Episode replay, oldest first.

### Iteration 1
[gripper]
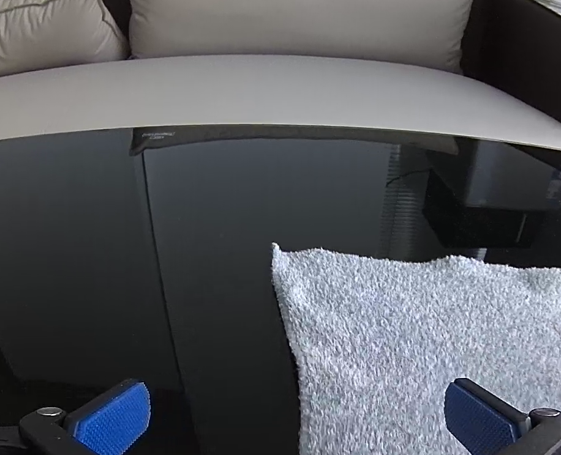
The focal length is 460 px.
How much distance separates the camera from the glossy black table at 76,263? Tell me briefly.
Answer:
Maybe 28.8 centimeters.
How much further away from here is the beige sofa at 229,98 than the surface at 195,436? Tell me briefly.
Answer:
Depth difference is 54.7 centimeters.
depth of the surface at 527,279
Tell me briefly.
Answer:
Close to 26.8 centimeters.

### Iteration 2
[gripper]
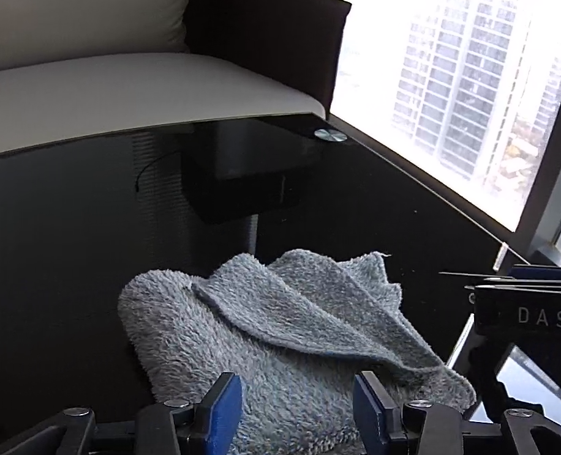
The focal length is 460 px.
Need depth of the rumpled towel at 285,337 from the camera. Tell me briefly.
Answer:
22.0 centimeters or so.
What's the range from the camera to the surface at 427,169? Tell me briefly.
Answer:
The depth is 147.5 centimeters.
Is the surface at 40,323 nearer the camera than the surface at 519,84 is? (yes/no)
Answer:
yes
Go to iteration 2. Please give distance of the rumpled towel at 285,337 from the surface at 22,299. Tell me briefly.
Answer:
They're about 16.5 centimeters apart.

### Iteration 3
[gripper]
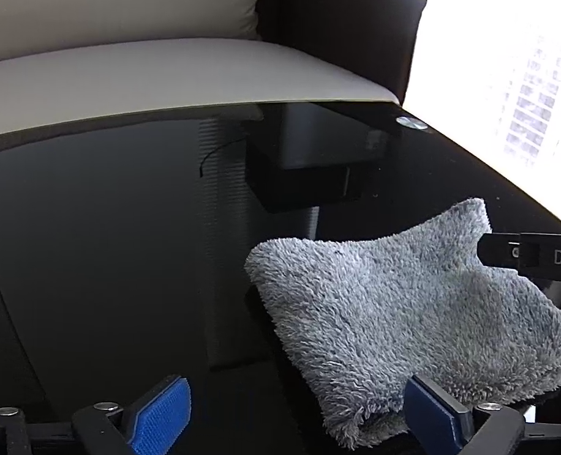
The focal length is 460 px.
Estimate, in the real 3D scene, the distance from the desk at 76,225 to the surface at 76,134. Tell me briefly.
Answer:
About 17.8 centimeters apart.
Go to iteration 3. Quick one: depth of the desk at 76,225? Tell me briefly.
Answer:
That's 29.7 centimeters.
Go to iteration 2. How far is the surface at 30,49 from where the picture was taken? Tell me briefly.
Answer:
Depth: 94.9 centimeters.
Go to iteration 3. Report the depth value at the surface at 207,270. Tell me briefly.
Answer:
Maybe 26.6 centimeters.
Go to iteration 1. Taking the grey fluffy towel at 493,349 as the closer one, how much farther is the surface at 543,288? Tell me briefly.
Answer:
Close to 4.3 centimeters.
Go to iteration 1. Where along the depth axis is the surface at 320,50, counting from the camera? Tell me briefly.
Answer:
I'd say 112.7 centimeters.
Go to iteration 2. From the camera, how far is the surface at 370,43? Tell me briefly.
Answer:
It's roughly 154.6 centimeters from the lens.
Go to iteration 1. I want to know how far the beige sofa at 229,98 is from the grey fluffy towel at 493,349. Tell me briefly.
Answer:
roughly 61.1 centimeters
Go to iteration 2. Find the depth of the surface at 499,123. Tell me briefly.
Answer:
The depth is 116.5 centimeters.
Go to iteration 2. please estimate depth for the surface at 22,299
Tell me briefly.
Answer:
25.0 centimeters.
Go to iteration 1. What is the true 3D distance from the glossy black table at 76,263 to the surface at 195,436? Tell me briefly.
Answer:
~16.2 centimeters
